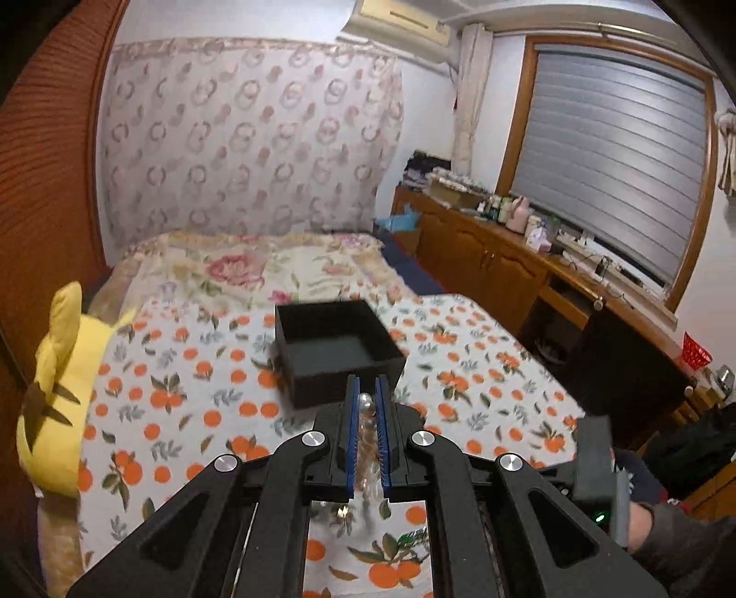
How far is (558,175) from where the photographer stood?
1.42 metres

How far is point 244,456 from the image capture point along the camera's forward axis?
0.23 m

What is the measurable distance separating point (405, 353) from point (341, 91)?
2.09m

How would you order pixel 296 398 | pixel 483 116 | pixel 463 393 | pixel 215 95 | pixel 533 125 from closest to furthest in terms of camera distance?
pixel 296 398 < pixel 463 393 < pixel 215 95 < pixel 533 125 < pixel 483 116

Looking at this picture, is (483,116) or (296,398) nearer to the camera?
(296,398)

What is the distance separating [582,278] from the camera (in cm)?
116.1

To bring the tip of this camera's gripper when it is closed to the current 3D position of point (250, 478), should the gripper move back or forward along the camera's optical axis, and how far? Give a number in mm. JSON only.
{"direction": "back", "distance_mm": 63}

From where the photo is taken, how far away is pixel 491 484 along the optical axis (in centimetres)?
6.3

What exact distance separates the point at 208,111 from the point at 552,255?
2.40 m

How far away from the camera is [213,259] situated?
111.3cm

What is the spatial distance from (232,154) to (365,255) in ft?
4.10

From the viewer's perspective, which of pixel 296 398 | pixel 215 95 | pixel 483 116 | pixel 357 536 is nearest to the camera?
pixel 357 536

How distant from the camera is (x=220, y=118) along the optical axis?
1387mm

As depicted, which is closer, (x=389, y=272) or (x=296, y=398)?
(x=296, y=398)

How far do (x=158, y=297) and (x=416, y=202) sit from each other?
1903 mm

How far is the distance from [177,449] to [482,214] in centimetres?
201.8

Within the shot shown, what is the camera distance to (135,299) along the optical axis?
0.70 metres

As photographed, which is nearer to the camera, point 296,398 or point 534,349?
point 296,398

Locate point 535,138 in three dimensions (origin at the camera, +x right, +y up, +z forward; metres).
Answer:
(1.214, 1.268, 1.492)

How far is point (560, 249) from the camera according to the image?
1.45 meters

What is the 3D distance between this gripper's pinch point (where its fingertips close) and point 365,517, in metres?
0.17

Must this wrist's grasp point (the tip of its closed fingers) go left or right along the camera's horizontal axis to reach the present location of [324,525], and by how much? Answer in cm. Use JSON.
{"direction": "left", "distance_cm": 3.7}

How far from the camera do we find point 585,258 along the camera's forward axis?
4.295 ft

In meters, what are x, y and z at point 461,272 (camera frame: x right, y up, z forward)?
(0.607, 0.265, 1.759)

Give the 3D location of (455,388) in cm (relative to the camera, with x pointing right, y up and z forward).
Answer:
(12.0, -10.3, 36.6)

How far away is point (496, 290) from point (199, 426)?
5.265ft

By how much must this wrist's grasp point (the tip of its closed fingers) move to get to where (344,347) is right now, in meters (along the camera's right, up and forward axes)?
(-0.032, -0.013, 0.263)
